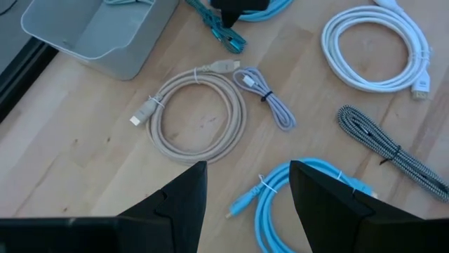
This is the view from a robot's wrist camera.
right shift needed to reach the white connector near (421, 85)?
Yes

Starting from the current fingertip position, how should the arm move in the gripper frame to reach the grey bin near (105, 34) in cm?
21.2 to the left, then 7.6 up, then 30.9 forward

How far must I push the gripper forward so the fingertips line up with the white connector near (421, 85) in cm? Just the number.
21.5

